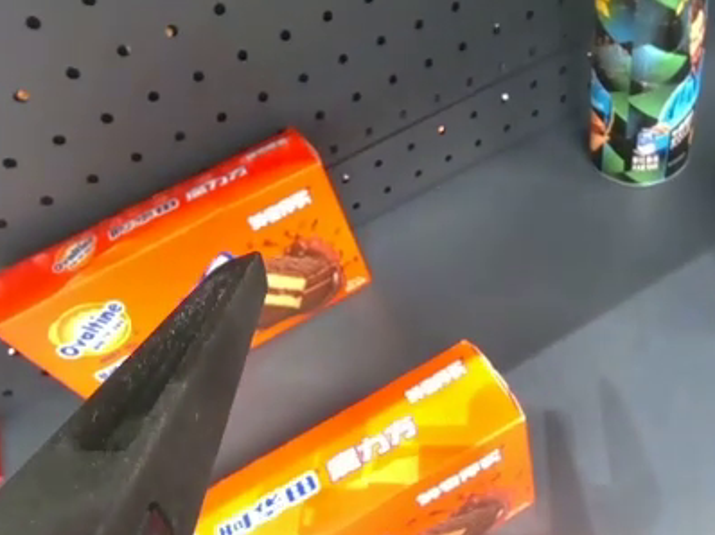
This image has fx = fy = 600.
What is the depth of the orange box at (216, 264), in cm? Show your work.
True size ≈ 16.5 cm
Opposite edges: (28, 356), (338, 205)
Size in pixels = √((338 − 28)² + (356 − 205)²) = 345 px
Distance = focal length × true size / size in pixels = 600 × 16.5 / 345 = 28.7 cm
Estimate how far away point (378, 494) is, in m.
0.19
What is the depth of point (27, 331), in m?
0.27
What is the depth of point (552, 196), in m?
0.39
